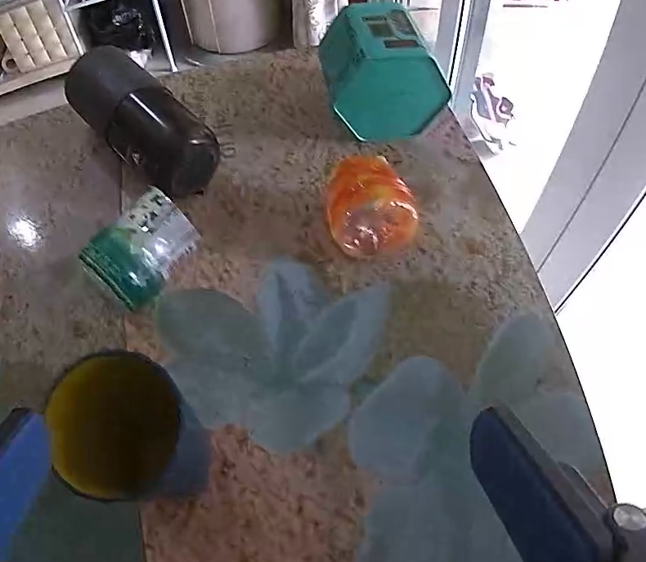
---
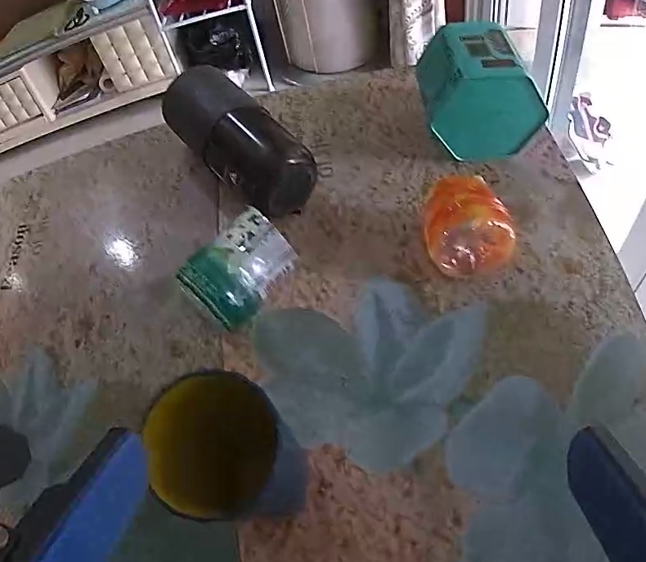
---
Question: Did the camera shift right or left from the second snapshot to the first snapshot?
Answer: right

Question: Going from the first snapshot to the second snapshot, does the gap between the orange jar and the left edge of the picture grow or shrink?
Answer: grow

